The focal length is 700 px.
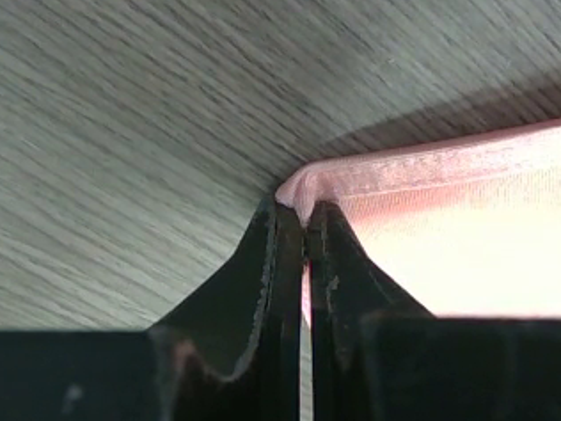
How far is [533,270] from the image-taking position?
168 millimetres

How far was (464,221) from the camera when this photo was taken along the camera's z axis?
6.13 inches

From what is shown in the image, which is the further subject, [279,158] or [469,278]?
[469,278]

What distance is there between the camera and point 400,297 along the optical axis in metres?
0.094

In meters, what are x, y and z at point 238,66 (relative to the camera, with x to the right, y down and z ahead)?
(-0.008, -0.027, 0.129)

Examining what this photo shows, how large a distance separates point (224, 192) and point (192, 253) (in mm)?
19

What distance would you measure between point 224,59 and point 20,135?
0.043 metres

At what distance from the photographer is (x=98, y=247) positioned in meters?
0.157

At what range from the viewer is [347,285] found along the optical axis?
0.098 m

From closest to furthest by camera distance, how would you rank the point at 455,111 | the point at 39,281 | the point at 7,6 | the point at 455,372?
the point at 455,372 < the point at 7,6 < the point at 455,111 < the point at 39,281

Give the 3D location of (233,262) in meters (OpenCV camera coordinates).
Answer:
(-0.007, 0.008, 0.109)

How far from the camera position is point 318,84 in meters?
0.133

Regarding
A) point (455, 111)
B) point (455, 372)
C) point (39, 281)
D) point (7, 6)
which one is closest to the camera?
point (455, 372)

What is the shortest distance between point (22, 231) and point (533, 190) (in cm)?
11.0

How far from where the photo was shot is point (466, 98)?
0.451ft

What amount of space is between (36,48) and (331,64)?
0.053m

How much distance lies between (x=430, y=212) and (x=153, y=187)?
60 mm

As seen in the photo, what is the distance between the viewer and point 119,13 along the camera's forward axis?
0.120 m

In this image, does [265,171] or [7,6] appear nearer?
[7,6]

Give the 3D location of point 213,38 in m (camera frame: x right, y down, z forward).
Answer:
(-0.012, -0.031, 0.125)

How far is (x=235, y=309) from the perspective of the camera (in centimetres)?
9.0

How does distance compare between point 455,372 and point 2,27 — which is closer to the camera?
point 455,372

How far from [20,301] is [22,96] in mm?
56
